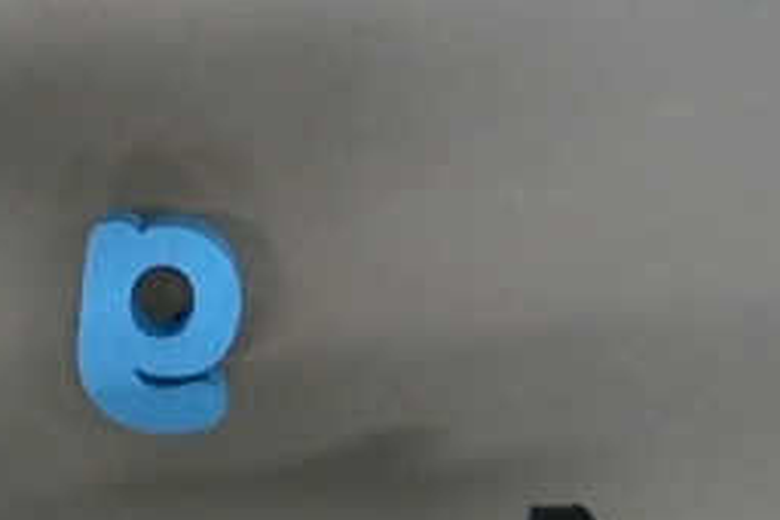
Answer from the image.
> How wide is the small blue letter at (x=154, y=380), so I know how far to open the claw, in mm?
24 millimetres.
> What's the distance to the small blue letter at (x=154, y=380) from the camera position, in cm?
18.1 centimetres.
